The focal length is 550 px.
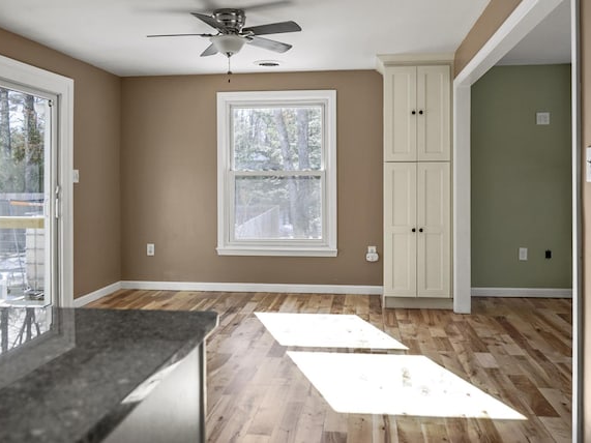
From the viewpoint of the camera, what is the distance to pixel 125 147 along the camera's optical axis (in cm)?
608

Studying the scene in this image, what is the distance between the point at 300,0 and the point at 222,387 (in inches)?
98.8

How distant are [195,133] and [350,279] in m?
2.31

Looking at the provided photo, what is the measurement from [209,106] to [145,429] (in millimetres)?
5302

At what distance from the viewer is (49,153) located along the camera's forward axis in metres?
4.79

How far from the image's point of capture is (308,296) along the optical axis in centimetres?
571

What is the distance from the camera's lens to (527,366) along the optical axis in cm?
344

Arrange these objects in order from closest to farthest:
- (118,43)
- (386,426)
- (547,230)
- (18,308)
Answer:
1. (18,308)
2. (386,426)
3. (118,43)
4. (547,230)

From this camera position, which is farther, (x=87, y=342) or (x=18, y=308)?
(x=18, y=308)

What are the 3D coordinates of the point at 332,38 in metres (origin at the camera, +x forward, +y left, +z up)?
(4.53, -0.31, 1.51)

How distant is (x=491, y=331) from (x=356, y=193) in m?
2.07

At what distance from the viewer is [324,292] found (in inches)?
230

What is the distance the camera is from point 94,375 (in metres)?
0.84

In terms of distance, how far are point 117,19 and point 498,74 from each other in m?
3.72

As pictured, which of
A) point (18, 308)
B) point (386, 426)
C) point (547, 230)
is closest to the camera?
point (18, 308)

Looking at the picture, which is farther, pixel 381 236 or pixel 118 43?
pixel 381 236

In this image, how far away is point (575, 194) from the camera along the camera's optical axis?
7.02 ft

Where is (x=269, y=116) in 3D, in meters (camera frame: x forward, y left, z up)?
(5.90, 0.28, 1.13)

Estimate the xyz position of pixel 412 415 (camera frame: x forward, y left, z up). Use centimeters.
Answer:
(269, -58, -96)

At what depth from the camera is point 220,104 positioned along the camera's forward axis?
5896 millimetres

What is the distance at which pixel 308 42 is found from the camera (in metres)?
4.64

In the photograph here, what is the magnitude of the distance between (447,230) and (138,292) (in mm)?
3292

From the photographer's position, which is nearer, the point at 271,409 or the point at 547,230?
the point at 271,409
